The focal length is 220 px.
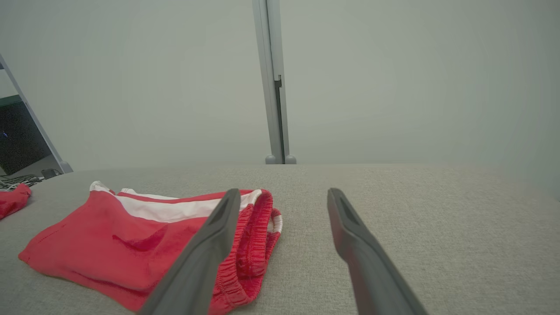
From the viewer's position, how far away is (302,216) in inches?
11.38

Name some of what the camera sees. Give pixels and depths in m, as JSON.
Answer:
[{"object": "garment", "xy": [131, 245], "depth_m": 0.232}]

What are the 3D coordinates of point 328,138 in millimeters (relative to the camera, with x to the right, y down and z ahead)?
(164, -122, 723)

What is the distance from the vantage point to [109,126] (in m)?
0.830

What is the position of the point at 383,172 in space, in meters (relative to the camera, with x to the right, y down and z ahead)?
(0.186, -0.005, 0.386)

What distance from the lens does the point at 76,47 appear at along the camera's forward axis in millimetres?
691

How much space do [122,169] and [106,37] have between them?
487mm

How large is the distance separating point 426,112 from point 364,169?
40.3cm

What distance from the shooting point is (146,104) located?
2.497 feet

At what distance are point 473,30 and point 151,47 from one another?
0.905 metres

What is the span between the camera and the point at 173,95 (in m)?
0.732

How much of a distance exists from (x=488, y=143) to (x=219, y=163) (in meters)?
0.902

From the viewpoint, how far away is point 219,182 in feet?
1.280

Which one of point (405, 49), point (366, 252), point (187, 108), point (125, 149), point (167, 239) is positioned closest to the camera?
point (366, 252)

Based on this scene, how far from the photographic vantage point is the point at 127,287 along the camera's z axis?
197mm

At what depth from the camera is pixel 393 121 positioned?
66.1 centimetres

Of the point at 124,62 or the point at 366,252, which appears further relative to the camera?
the point at 124,62

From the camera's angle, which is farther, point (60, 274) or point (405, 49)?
point (405, 49)
